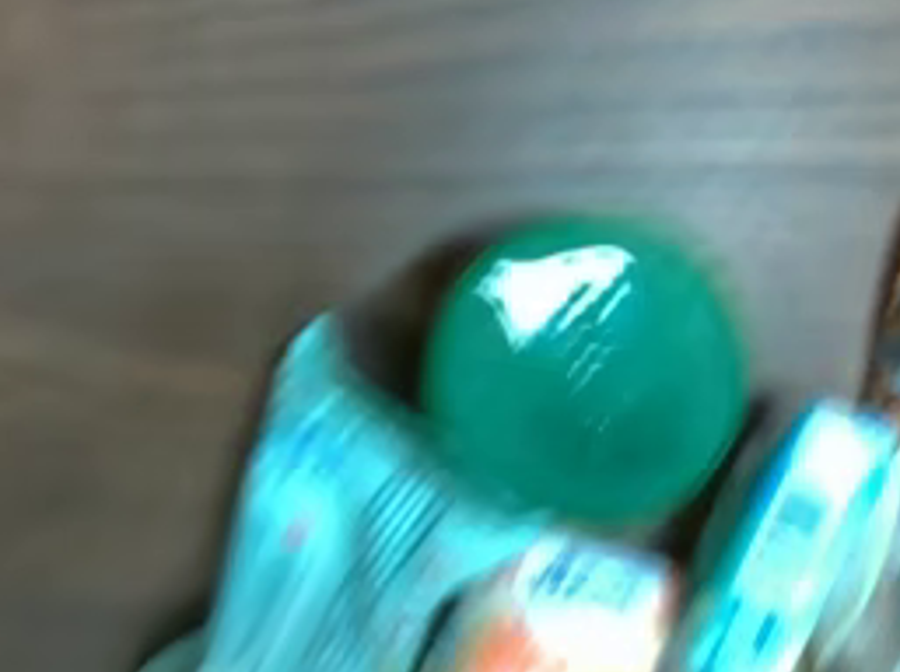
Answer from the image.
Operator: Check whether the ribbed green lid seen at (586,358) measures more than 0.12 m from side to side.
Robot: No
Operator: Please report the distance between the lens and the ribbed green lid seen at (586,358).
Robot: 0.229 m.
